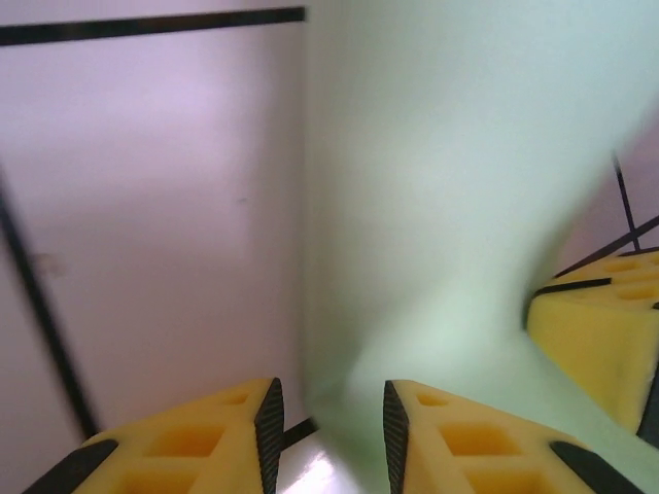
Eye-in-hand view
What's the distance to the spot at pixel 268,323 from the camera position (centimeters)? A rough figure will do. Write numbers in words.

Ten centimetres

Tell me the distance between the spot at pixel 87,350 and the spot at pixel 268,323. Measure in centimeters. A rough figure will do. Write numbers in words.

Four centimetres

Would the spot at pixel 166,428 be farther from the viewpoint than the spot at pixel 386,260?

No

